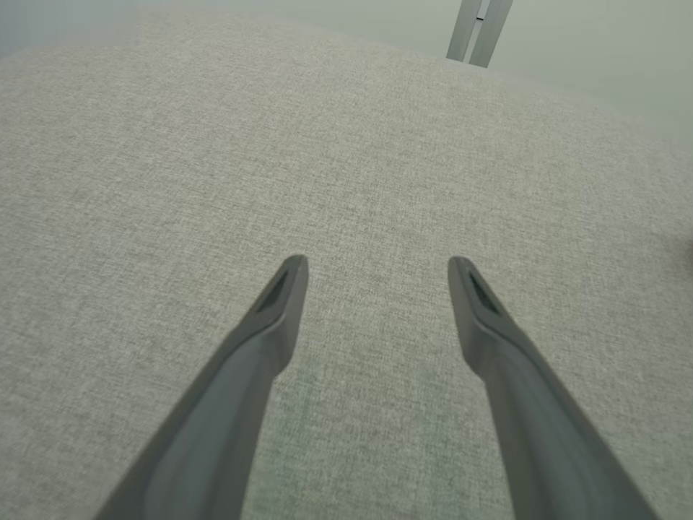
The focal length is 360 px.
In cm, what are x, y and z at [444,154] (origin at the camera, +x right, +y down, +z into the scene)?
(6.4, -7.0, 22.6)

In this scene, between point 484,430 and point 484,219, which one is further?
point 484,219

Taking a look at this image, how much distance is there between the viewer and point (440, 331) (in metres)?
0.151

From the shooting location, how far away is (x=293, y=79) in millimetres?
271

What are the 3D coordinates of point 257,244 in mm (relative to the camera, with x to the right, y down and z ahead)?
(-42, -8, 169)

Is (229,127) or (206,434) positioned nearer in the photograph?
(206,434)

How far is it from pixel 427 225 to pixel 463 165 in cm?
6.4

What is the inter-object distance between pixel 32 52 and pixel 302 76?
226 millimetres

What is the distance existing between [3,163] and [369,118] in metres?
0.213

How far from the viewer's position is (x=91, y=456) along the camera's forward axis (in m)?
0.119

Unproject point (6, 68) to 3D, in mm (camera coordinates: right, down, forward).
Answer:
(-260, -145, 261)

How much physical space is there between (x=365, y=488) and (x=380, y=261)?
0.302ft

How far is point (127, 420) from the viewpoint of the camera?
12.5 cm

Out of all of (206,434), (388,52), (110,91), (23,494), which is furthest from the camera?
(388,52)

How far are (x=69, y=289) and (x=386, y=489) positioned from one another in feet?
0.483

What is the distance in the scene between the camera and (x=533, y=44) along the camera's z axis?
0.580 metres

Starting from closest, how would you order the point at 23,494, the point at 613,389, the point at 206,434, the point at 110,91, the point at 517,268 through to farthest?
the point at 206,434, the point at 23,494, the point at 613,389, the point at 517,268, the point at 110,91

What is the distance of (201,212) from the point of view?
17.8 centimetres

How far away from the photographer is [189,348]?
0.140m

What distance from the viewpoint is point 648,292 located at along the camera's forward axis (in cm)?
17.1

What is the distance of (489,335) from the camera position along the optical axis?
0.076 m

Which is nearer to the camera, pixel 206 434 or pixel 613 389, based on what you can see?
pixel 206 434

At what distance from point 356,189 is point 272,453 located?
0.437ft
